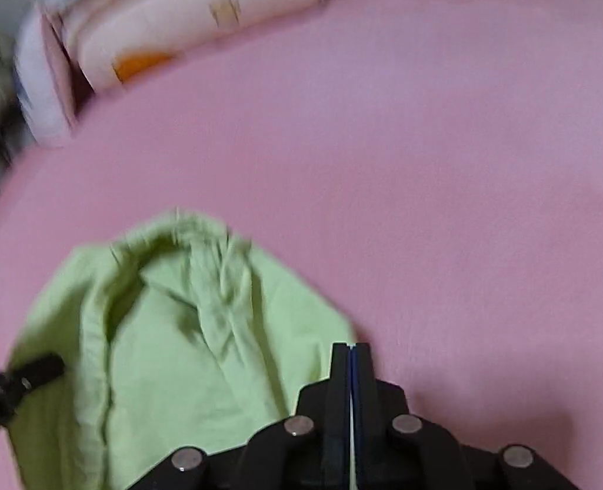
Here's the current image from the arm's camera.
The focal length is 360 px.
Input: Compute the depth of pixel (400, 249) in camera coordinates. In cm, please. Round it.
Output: 24
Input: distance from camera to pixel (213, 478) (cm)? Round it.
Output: 6
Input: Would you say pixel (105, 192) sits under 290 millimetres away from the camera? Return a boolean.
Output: false
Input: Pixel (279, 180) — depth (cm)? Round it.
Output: 32
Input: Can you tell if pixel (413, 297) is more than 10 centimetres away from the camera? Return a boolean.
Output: true
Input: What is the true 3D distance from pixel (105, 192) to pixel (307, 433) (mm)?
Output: 486
